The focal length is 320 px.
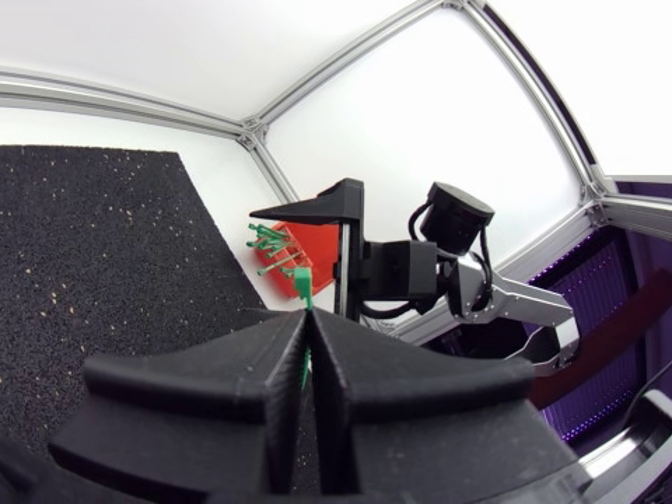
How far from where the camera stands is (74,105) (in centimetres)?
30.9

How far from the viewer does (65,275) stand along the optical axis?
0.737 ft

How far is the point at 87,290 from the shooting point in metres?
0.243

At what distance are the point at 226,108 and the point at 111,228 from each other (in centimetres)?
51.0

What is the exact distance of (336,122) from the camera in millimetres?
801

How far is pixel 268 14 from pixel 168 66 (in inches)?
8.33

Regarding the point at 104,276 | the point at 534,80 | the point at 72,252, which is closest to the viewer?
the point at 72,252

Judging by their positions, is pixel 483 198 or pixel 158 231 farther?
pixel 483 198

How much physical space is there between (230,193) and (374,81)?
1.578 ft

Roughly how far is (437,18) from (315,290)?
78.1 centimetres

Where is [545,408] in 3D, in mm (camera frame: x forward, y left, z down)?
(1883, -1669, 1251)

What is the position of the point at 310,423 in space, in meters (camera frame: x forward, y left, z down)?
(0.439, 0.034, 0.266)

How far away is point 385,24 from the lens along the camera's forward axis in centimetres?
68.5

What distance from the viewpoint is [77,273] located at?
0.786 ft

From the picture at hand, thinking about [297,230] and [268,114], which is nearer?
[297,230]

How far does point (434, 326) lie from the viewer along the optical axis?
0.817 meters

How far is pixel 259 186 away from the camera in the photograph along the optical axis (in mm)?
782

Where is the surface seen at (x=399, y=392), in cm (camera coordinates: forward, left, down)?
(3.8, -0.9, 1.8)

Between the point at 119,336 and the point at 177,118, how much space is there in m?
0.459

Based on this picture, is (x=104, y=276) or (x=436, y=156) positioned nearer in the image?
(x=104, y=276)

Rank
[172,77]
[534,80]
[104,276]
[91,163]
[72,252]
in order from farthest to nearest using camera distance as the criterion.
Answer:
[534,80], [172,77], [91,163], [104,276], [72,252]

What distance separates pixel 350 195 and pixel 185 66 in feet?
1.471

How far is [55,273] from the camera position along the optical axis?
0.214 metres
